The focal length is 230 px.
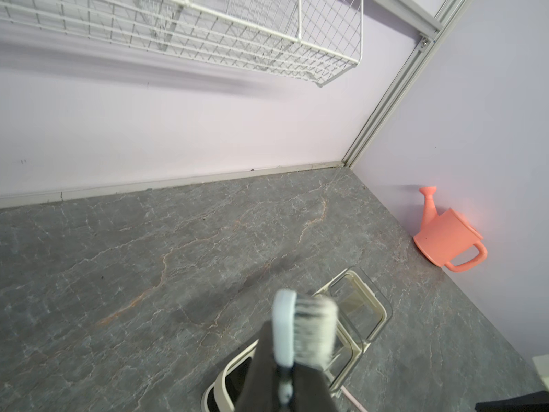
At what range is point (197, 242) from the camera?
39.1 centimetres

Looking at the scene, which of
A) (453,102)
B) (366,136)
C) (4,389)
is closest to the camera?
(4,389)

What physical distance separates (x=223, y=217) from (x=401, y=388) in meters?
0.393

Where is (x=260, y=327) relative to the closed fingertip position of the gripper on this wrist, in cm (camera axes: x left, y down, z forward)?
(2.2, 11.7, 24.4)

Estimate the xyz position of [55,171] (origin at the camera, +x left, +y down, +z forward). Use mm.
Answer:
(331, -50, 354)

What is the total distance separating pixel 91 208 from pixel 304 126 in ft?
1.541

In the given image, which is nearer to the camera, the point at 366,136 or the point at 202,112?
the point at 202,112

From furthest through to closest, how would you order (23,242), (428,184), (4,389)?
(428,184)
(23,242)
(4,389)

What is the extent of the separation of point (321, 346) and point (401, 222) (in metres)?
0.756

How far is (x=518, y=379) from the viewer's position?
0.458m

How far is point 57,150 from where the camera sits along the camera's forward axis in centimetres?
33.9

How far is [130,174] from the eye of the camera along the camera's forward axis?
0.425 metres

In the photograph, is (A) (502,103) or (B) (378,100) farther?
(B) (378,100)

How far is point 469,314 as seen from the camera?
1.727 feet

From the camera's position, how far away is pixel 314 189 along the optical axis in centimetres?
61.5

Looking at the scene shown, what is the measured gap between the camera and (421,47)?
59.0cm

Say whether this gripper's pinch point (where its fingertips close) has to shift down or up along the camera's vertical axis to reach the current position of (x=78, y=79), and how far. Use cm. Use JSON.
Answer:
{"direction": "up", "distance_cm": 20.1}

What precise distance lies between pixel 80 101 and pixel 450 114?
0.773 metres

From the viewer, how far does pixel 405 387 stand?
363 mm

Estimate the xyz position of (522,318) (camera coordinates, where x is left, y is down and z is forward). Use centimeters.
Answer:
(-59.5, 25.3, 54.7)

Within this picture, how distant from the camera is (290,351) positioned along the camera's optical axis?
0.067 m

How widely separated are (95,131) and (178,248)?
0.204 meters

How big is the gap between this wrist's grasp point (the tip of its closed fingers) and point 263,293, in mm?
292

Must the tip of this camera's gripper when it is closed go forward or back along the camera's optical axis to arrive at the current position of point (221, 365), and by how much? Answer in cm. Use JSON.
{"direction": "forward", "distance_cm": 19.8}

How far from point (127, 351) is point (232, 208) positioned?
0.864ft

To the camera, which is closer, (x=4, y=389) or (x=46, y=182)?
(x=4, y=389)

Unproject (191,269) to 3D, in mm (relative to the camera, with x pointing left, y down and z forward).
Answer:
(127, 90, 357)
